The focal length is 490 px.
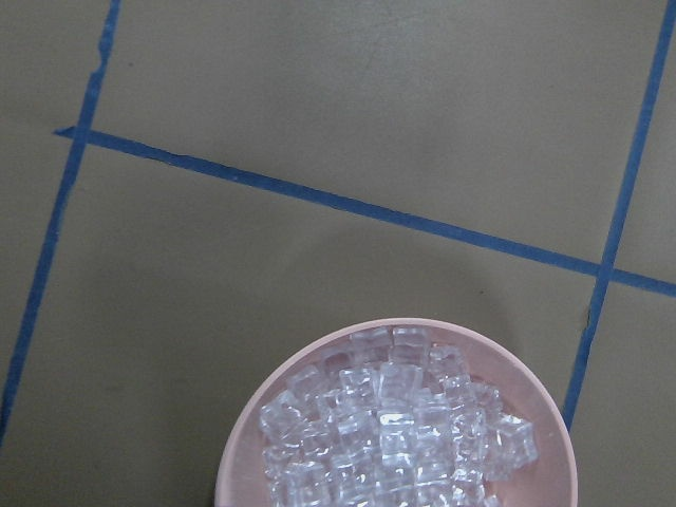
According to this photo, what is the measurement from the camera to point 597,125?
37.5cm

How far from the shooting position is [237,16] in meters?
0.357

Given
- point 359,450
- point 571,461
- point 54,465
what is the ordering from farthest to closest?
point 54,465, point 359,450, point 571,461

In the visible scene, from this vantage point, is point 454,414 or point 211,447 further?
point 211,447

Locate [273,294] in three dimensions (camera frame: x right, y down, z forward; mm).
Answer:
(-49, 31, 360)

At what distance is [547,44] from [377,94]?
137mm

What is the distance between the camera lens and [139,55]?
0.353 meters

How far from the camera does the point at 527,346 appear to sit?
0.374m

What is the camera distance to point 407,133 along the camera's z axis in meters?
0.366

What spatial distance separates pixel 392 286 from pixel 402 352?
71 millimetres

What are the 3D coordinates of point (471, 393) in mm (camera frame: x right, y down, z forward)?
(85, 91, 315)

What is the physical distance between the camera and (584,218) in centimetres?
37.5

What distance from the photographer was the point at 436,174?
367 mm

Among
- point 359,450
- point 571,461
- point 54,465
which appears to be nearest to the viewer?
point 571,461

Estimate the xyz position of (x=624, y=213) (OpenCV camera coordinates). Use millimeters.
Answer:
(221, -29, 377)

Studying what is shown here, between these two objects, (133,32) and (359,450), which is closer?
(359,450)

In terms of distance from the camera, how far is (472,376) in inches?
12.53

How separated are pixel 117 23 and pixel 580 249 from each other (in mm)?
382

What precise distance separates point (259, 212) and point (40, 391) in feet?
0.666

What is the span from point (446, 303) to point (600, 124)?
183mm

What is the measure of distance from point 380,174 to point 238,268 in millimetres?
127

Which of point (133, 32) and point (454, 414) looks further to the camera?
point (133, 32)

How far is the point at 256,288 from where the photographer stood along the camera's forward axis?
35.9cm
